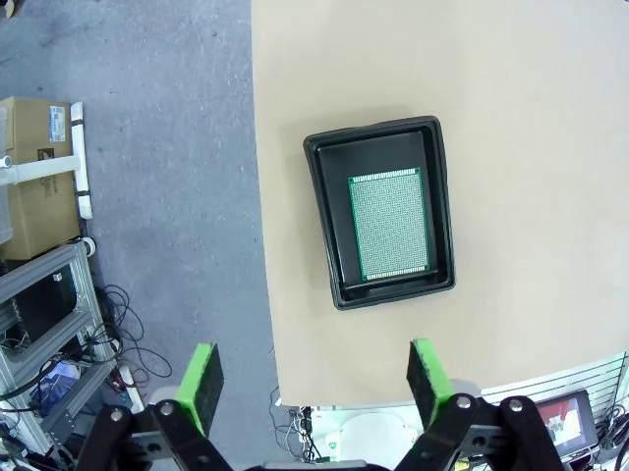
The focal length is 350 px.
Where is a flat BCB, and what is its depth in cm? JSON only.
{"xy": [392, 224], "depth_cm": 38.6}
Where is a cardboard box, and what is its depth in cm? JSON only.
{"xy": [34, 122], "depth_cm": 96.8}
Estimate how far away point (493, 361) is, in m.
0.44
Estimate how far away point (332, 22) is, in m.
0.33
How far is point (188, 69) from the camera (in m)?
1.15
